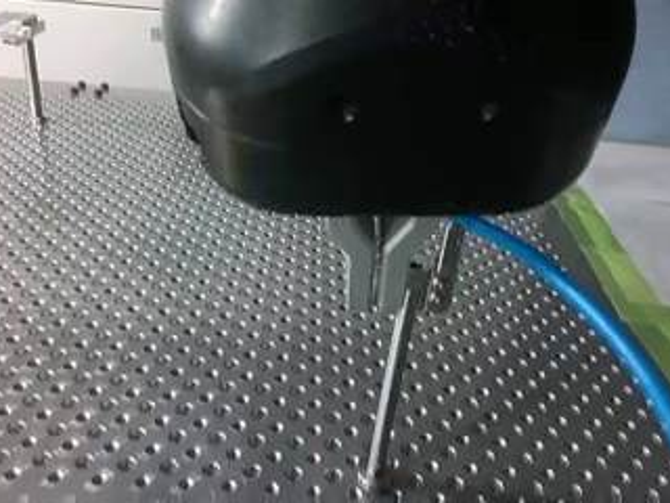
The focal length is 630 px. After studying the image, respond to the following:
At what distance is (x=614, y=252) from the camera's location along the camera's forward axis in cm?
56.0

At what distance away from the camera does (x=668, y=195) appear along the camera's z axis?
72.5cm

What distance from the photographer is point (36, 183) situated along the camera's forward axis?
0.569 meters

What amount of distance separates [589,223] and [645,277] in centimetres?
9.6

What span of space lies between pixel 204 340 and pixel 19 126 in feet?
1.421

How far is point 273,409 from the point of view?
345 millimetres

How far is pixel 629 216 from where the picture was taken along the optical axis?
644mm

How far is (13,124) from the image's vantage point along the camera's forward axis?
689mm

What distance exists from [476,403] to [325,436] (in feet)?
0.314

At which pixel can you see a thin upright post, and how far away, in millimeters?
(388, 399), 282 millimeters

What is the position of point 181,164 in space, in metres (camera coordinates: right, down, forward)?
(-0.155, -0.087, 0.642)

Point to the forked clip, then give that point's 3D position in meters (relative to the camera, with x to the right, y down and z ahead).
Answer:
(21, 30), at (-0.296, -0.209, 0.607)

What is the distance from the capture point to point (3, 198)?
53.8cm

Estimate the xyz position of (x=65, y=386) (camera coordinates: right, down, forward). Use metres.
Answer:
(-0.148, 0.074, 0.346)

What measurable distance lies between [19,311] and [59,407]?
0.335 feet

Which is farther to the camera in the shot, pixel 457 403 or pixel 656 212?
pixel 656 212

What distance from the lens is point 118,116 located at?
2.467ft

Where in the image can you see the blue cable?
(608, 336)

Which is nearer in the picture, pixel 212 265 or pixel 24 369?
pixel 24 369
